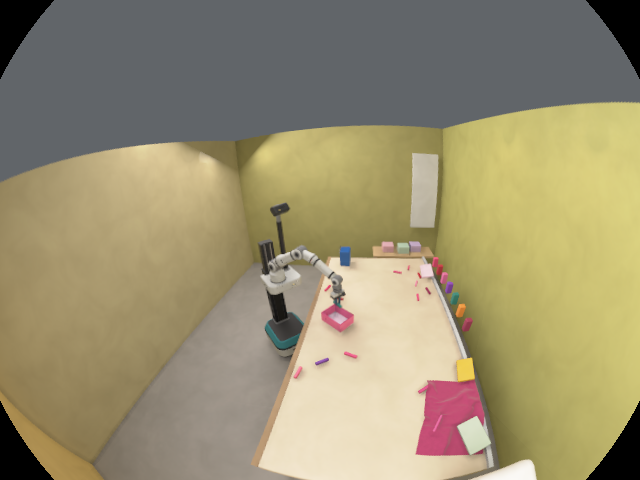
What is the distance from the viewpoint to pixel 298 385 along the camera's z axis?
115.9cm

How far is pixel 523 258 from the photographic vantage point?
119.2cm

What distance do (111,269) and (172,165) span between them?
1.485m

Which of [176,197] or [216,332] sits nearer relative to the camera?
[176,197]

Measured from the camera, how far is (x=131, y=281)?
5.439 ft

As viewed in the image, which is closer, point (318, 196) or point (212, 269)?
point (212, 269)

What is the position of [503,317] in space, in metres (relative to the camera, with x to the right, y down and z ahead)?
(1.681, 0.710, 1.381)

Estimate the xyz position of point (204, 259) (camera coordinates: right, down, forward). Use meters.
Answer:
(-1.749, 0.295, 2.942)

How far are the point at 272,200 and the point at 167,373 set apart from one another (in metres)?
3.292

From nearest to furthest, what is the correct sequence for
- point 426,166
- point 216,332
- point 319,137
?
point 216,332 < point 426,166 < point 319,137

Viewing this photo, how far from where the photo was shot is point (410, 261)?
8.348 feet

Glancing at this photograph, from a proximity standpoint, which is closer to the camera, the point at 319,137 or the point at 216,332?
the point at 216,332

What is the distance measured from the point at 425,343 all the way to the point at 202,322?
2952mm

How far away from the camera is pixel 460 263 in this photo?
250.6 cm

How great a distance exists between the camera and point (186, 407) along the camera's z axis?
145.6 centimetres

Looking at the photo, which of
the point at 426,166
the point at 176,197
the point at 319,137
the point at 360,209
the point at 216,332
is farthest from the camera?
the point at 360,209

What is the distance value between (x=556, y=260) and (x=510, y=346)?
2.841ft

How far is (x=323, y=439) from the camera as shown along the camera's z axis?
80.3 centimetres

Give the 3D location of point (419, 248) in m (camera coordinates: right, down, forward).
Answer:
(1.526, 0.130, 3.070)

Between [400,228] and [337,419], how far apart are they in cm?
324.3

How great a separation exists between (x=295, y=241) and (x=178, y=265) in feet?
7.310

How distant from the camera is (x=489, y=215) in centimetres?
176.1

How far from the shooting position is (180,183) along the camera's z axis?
2385mm
